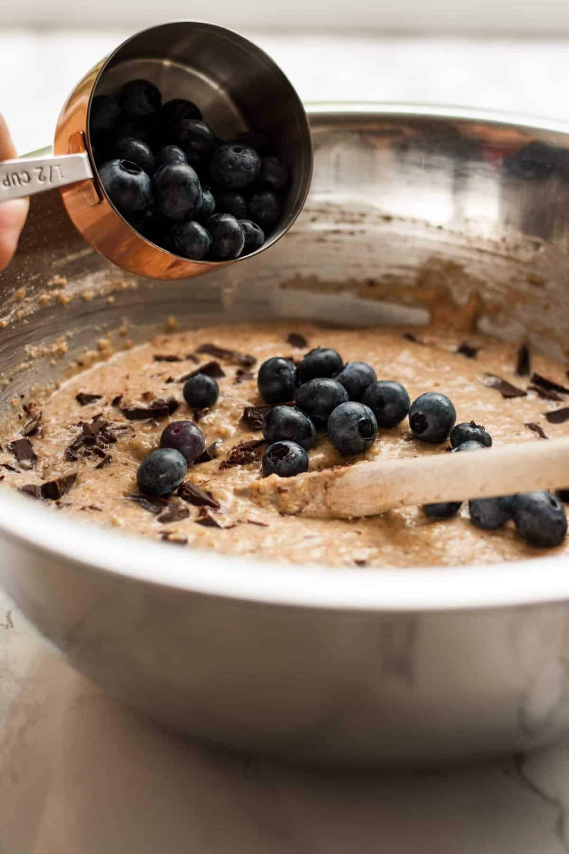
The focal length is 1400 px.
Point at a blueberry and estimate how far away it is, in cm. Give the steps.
Pixel: (177, 191)
Edges: (171, 164), (182, 219)
Size in pixels = √((182 - 171)² + (219 - 164)²) = 56 px
Real size ≈ 1.5 cm
Depth = focal length × real size / size in pixels = 1400 × 1.5 / 56 = 37.5 cm
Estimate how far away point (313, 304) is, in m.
0.480
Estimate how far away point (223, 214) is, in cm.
38.7
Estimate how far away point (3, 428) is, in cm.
41.2
